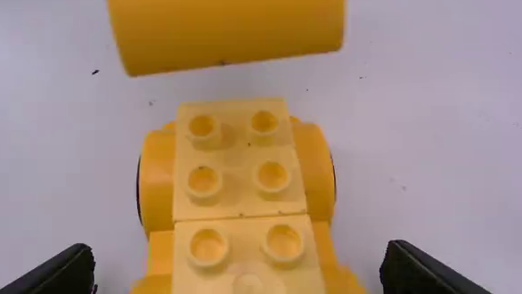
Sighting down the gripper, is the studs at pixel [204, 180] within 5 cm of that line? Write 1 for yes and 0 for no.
1

